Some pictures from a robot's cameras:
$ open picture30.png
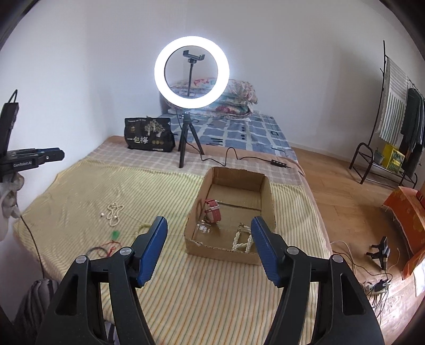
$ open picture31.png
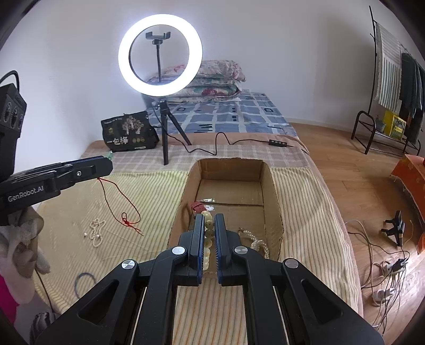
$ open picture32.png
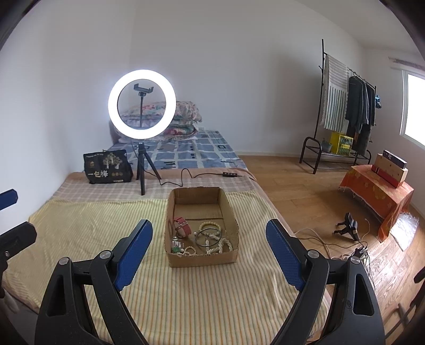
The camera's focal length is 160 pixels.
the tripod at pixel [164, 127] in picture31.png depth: 19.3 in
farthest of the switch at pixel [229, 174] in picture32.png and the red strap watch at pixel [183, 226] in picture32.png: the switch
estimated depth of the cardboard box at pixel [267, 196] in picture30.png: 16.0 in
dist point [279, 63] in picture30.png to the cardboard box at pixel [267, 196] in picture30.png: 62.5 in
